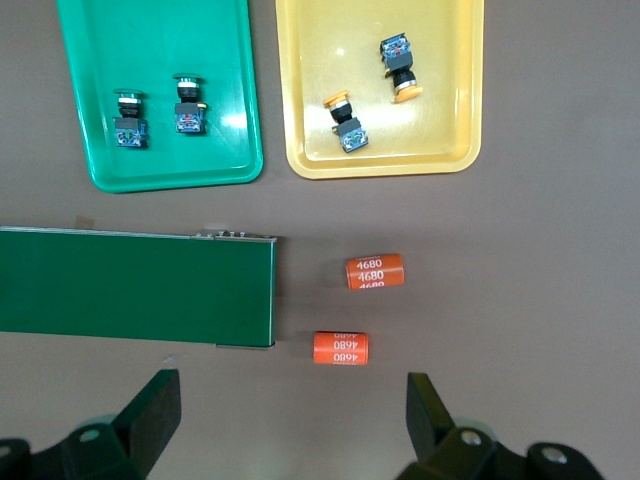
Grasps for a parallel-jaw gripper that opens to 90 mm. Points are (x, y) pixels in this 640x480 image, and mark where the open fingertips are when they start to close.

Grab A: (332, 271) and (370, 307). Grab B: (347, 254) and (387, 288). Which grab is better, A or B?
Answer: B

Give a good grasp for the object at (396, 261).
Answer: [[372, 248], [375, 289]]

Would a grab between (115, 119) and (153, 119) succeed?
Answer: Yes

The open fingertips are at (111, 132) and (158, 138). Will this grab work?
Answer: Yes

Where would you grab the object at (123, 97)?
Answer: [[114, 97], [159, 139]]

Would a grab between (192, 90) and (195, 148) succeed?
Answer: No

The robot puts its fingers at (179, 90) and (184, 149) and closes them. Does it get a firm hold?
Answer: No

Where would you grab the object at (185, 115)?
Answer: [[167, 117], [219, 120]]

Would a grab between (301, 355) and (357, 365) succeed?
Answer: No

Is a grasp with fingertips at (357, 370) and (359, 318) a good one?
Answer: Yes

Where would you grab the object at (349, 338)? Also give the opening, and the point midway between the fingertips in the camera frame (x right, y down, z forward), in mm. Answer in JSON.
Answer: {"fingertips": [[312, 341], [369, 350]], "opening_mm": 90, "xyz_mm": [29, 162, 602]}

